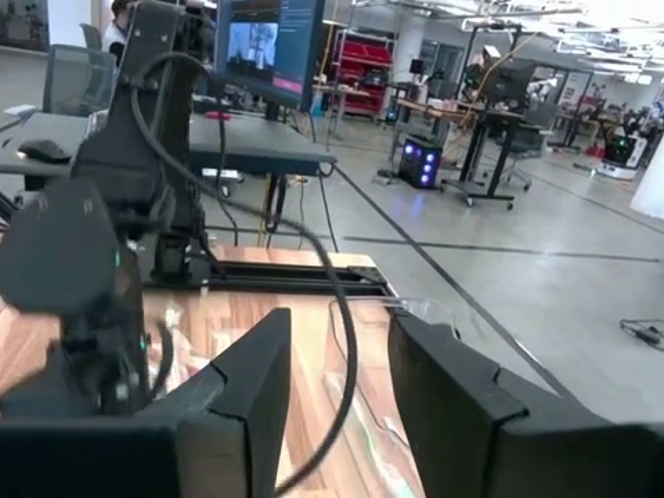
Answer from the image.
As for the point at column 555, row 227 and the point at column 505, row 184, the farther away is the point at column 505, row 184.
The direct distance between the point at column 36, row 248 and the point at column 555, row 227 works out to 5.05 metres.
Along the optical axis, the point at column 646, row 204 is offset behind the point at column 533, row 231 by 1.03 metres.
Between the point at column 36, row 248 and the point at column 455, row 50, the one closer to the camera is the point at column 36, row 248.
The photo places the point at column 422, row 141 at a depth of 4.97 metres.
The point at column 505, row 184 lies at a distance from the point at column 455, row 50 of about 1.72 metres.
